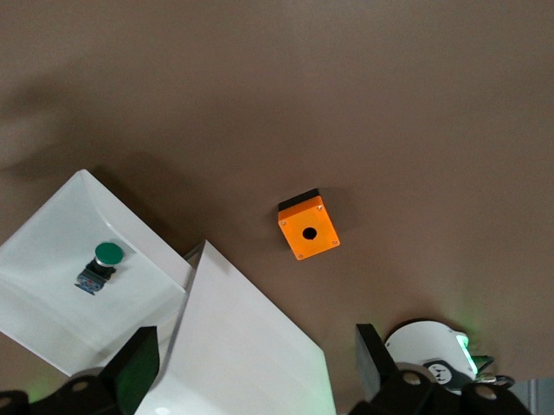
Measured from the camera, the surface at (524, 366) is 0.72 m away.
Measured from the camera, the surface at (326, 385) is 0.62 m away.
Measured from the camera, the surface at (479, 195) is 0.54 m away.
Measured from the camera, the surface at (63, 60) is 0.46 m away.
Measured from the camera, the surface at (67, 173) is 0.54 m away.
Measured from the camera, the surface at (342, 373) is 0.74 m away.
